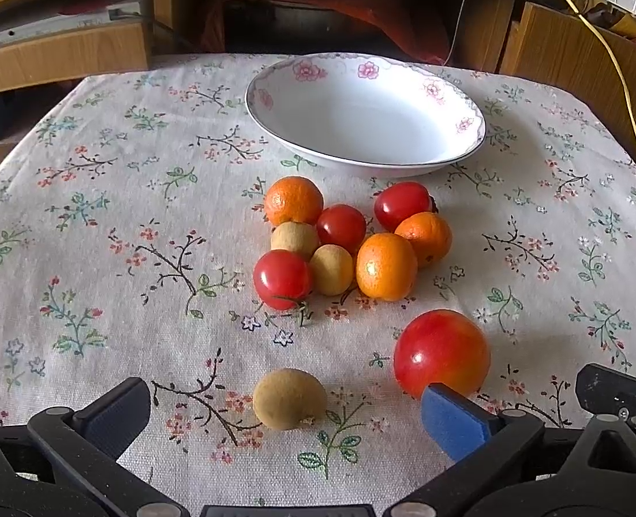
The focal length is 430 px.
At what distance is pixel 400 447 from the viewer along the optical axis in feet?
0.576

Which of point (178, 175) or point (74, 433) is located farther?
point (178, 175)

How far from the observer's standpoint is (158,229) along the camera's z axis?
0.817 ft

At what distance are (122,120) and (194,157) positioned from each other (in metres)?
0.094

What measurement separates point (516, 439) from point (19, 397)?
20.6cm

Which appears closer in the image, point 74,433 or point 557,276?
point 74,433

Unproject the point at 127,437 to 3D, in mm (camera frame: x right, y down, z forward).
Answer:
(-58, 54, 114)

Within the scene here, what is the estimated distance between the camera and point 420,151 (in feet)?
1.050

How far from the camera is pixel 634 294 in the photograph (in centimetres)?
24.4

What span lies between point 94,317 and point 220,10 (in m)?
0.417

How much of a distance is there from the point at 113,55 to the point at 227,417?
40.0 centimetres

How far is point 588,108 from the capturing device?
1.391 feet

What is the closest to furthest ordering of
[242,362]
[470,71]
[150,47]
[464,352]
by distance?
1. [464,352]
2. [242,362]
3. [150,47]
4. [470,71]

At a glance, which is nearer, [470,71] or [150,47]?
[150,47]

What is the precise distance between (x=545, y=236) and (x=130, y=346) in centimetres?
27.4

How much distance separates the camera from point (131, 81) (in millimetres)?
389

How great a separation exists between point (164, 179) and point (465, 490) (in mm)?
268

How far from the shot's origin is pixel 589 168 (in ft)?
1.107

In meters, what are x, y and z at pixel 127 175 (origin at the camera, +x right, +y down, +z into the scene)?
(-0.133, -0.060, 0.279)

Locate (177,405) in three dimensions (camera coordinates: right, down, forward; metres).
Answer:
(-0.062, 0.065, 0.177)

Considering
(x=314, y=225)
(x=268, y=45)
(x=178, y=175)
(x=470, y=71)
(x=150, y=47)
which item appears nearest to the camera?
(x=314, y=225)

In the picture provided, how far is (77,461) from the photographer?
0.068m

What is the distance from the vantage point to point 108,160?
0.956 feet
